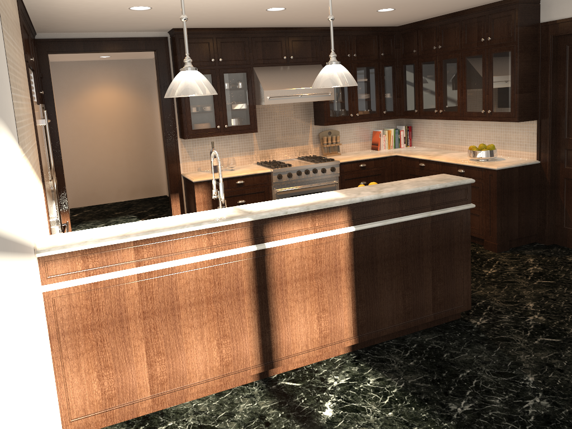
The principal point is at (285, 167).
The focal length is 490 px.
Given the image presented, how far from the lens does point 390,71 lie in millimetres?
6754

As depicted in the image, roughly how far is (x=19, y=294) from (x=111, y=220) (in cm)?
631

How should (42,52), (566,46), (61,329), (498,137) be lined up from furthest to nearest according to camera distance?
1. (498,137)
2. (42,52)
3. (566,46)
4. (61,329)

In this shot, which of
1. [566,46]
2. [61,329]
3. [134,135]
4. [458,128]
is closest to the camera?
[61,329]

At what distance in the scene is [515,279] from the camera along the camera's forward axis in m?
4.45

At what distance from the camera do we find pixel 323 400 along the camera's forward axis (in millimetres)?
2882

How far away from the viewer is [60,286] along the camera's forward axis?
8.23 ft

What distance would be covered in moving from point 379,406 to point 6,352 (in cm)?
212

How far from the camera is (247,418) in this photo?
2773 mm

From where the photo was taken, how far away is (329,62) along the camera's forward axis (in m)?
3.28

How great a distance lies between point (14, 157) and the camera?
2.09m

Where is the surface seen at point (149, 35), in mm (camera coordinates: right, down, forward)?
(-1585, -1536, 5722)

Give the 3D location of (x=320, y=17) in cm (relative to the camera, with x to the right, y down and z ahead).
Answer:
(38, -166, 544)

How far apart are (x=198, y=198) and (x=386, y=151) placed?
9.12 feet

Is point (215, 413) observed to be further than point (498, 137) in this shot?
No

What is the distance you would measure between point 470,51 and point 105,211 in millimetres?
6232

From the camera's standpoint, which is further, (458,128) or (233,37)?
(458,128)

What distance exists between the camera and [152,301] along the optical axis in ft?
8.97

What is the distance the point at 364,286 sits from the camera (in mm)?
3301

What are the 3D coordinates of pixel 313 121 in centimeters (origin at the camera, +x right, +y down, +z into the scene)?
(37, -63, 669)

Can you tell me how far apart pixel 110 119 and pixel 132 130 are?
429 millimetres

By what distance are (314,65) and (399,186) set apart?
3173mm

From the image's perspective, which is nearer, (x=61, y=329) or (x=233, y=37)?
(x=61, y=329)
